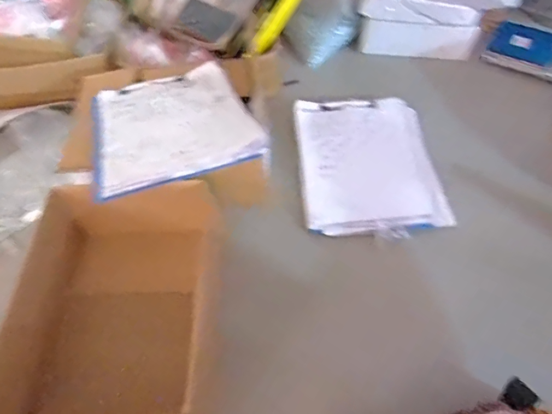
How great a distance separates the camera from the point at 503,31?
0.91 meters

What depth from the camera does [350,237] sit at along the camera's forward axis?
65.3 centimetres

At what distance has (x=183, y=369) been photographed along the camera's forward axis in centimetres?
62.3

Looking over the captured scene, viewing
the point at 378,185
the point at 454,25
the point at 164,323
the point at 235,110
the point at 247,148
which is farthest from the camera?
the point at 454,25

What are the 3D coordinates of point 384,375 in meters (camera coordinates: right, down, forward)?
(0.169, 0.263, 0.609)

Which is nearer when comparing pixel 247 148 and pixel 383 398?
pixel 247 148

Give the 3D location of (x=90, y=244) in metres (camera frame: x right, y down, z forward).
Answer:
(-0.285, 0.058, 0.601)

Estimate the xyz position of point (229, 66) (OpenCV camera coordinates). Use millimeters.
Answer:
(-87, -262, 725)

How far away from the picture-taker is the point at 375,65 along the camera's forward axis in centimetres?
95.5

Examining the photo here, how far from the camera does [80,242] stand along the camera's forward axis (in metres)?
0.59

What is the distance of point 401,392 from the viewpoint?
0.60 m

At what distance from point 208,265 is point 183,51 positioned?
42.1 centimetres

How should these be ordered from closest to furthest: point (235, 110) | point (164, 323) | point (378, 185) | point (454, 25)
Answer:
point (235, 110)
point (164, 323)
point (378, 185)
point (454, 25)

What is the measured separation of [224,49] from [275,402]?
24.45 inches

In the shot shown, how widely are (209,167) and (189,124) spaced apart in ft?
0.39

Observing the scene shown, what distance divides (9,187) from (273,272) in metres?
0.50

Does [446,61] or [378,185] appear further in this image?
[446,61]

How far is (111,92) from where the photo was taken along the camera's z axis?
0.68 meters

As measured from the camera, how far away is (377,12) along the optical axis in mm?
863

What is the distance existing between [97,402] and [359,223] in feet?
1.56

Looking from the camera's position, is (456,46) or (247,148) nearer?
(247,148)

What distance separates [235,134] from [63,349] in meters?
0.39

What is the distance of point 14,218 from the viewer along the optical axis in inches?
26.82
